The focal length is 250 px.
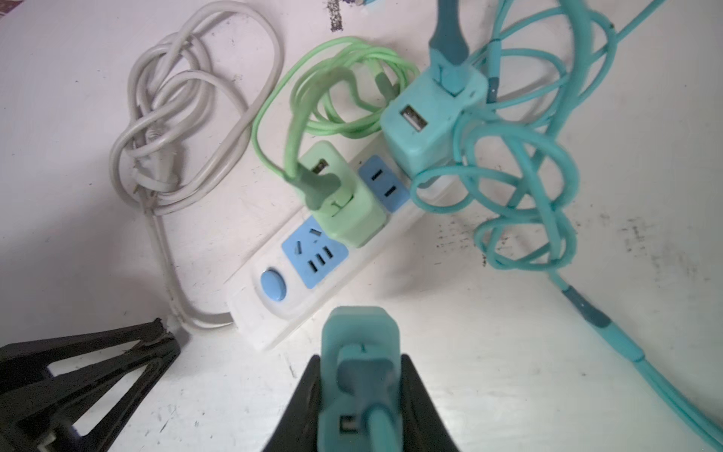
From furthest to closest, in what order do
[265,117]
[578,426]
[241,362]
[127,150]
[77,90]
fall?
[77,90], [127,150], [265,117], [241,362], [578,426]

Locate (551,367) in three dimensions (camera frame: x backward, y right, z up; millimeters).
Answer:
(-143, 108, -77)

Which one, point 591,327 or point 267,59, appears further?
point 267,59

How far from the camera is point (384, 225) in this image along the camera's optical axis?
0.145m

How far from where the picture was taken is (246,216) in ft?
0.671

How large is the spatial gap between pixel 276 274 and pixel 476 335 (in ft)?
0.419

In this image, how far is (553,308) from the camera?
14.6cm

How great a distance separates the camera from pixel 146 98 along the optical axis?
0.252 metres

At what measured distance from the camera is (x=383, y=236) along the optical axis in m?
0.153

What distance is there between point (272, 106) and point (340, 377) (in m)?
0.204

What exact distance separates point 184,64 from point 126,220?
5.87 inches

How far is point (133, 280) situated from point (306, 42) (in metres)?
0.247

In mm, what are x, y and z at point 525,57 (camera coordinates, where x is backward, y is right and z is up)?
(-166, 108, 101)

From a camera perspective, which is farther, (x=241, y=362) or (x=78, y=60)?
(x=78, y=60)

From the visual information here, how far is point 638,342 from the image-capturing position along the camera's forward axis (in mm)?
135

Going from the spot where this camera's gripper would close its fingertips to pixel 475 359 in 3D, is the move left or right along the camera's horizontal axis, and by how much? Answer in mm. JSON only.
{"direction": "right", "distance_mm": 70}

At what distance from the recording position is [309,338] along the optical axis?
0.180m

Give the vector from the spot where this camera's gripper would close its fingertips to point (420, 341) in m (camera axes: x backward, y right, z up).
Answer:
(-0.067, 0.039, -0.021)

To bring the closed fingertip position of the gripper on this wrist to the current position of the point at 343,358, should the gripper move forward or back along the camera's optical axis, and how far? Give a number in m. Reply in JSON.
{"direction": "back", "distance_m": 0.023}

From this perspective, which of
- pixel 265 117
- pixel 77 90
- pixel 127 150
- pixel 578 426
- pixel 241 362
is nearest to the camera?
pixel 578 426

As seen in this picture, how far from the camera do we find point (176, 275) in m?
0.215

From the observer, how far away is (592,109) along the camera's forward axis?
0.153 metres

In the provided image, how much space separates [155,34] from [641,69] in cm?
40.2

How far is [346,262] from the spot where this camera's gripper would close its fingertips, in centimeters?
6.6

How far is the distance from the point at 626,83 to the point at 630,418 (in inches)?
6.87

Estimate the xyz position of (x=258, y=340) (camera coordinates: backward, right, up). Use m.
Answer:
(-0.159, -0.064, -0.070)

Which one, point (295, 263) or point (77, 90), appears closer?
point (295, 263)
